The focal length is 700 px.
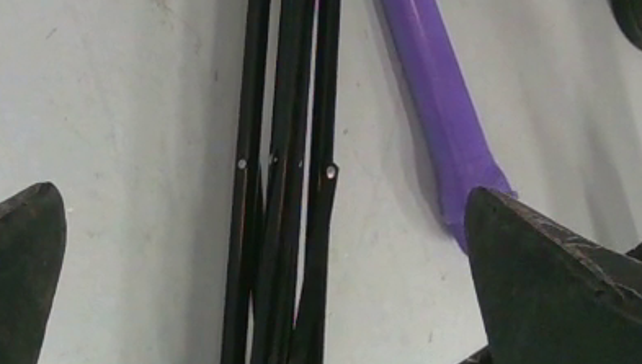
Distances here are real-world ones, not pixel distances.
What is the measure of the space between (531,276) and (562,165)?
0.47 m

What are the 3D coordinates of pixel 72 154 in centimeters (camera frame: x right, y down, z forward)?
(-12.1, -1.4, 33.4)

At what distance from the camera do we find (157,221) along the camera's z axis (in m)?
0.36

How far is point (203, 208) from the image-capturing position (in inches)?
14.71

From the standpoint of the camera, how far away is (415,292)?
45.9 centimetres

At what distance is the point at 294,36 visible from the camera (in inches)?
14.57

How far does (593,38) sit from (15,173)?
1.604ft

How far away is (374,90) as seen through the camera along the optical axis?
45.5 cm

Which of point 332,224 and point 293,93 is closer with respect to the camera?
point 293,93

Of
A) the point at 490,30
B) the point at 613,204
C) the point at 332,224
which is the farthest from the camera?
the point at 613,204

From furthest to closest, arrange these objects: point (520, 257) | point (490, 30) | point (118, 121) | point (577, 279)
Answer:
1. point (490, 30)
2. point (118, 121)
3. point (520, 257)
4. point (577, 279)

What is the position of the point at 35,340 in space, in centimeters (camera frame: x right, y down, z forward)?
(-5.4, 3.0, 13.0)

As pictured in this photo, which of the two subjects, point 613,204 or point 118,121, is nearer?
point 118,121

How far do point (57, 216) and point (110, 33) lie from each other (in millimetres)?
228

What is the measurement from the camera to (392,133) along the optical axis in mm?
460

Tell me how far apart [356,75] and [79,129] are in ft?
0.60

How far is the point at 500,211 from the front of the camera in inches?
5.13

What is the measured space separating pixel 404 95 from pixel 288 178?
14.0cm

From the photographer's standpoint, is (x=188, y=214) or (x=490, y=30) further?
(x=490, y=30)

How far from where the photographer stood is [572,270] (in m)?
0.10

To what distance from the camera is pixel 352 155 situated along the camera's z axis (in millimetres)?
438

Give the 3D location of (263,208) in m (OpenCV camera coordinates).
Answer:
(-0.030, 0.013, 0.369)

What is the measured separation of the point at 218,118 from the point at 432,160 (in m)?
0.16
